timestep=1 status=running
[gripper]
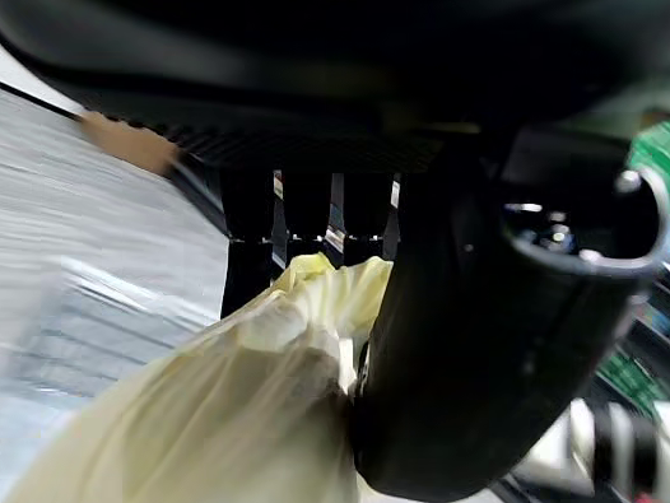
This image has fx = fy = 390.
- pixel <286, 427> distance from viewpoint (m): 0.08
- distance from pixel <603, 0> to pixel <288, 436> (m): 0.09
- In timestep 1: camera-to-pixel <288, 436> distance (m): 0.08
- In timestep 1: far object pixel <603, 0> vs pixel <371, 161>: pixel <371, 161>
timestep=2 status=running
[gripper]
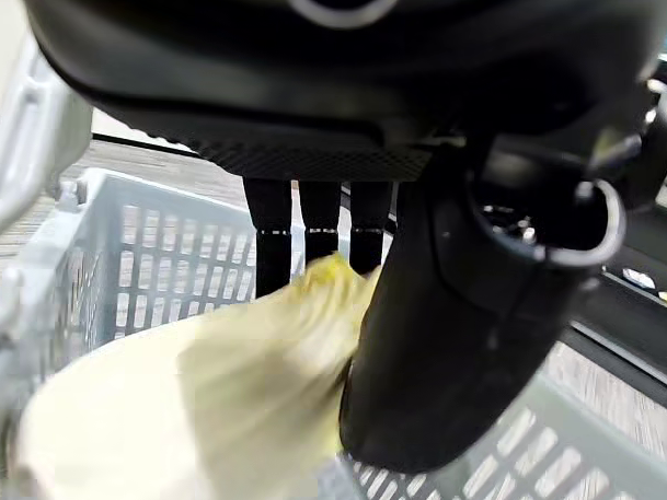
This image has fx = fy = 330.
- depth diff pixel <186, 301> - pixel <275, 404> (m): 0.20
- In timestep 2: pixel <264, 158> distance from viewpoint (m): 0.07
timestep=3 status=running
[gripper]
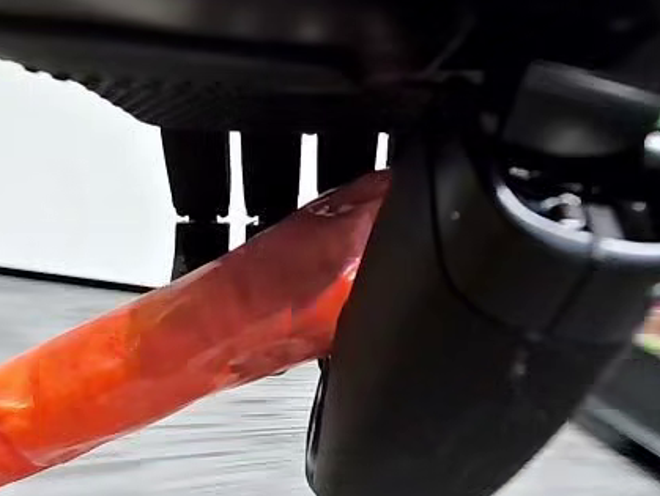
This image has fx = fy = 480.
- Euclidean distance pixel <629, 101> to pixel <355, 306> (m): 0.04
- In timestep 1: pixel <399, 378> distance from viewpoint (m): 0.06
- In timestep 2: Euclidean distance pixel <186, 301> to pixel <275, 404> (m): 0.23
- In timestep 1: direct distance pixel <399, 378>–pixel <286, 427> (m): 0.03
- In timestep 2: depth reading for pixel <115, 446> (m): 0.09
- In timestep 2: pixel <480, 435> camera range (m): 0.07
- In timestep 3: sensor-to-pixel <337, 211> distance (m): 0.10
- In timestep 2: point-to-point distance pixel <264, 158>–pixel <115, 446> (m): 0.09
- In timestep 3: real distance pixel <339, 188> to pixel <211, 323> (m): 0.04
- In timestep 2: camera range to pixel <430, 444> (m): 0.07
